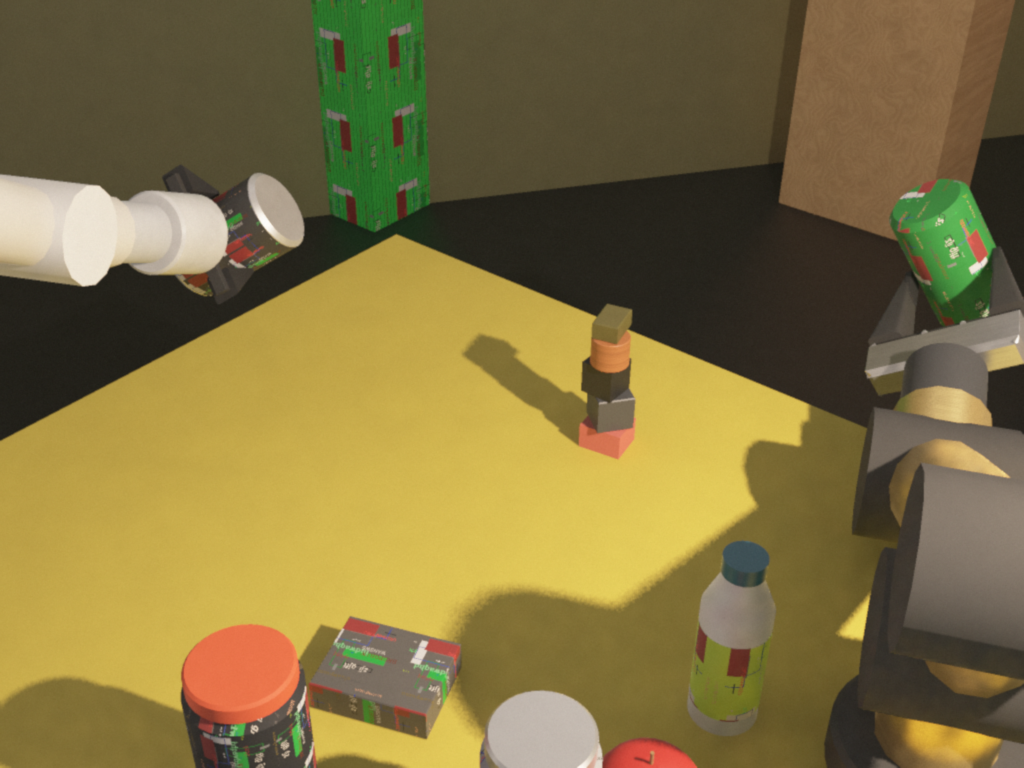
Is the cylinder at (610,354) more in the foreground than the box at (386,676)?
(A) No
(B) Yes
A
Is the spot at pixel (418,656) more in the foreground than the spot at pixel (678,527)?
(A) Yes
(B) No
A
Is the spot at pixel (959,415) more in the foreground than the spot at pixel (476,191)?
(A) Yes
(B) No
A
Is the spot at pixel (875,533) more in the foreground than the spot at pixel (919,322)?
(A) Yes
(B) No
A
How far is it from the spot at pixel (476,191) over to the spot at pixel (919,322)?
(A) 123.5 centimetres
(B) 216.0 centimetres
A
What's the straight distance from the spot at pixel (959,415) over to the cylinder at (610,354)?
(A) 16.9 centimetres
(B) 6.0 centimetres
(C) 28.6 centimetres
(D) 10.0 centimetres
C
